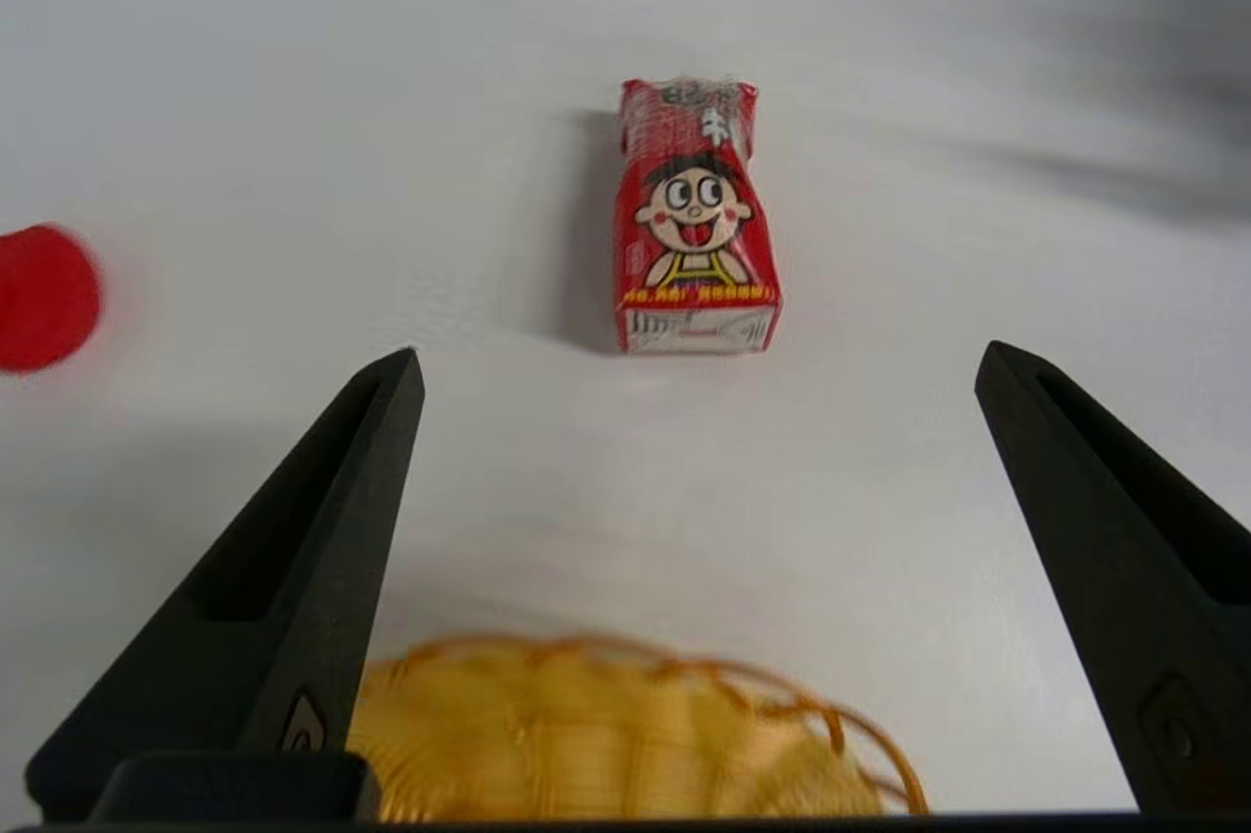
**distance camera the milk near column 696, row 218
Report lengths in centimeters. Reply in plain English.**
The milk near column 696, row 218 appears at a camera distance of 22.9 cm.

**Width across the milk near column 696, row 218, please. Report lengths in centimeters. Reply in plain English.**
A grasp on the milk near column 696, row 218 requires a jaw opening of about 4.5 cm.

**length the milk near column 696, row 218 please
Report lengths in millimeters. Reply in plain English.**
The true length of the milk near column 696, row 218, not its pixel size, is 89 mm.

